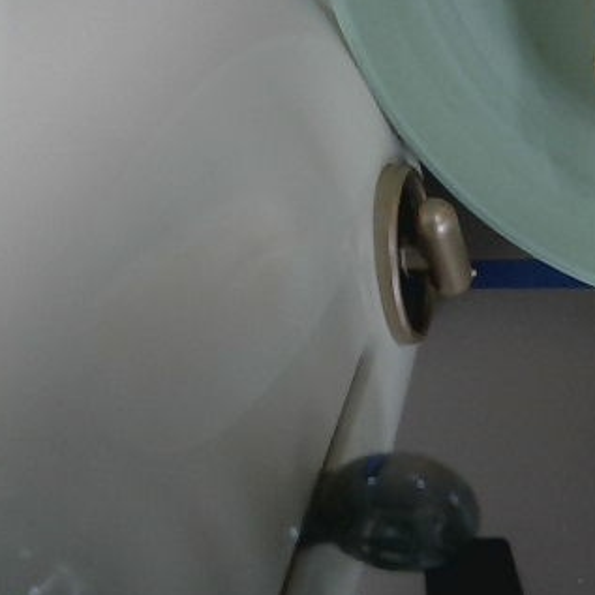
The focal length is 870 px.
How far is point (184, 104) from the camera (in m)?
0.14
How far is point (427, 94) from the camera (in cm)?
18.9
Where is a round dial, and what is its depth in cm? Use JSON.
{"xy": [427, 248], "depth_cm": 18.8}
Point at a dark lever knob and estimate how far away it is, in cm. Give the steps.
Position in the image: (400, 511)
Endpoints: (380, 569), (406, 452)
Size in the image = √((406 - 380)² + (569 - 452)²) = 120 px
Actual size ≈ 2.0 cm
Depth = focal length · actual size / size in the image = 870 · 2.0 / 120 = 14.5 cm
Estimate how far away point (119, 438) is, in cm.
10.8
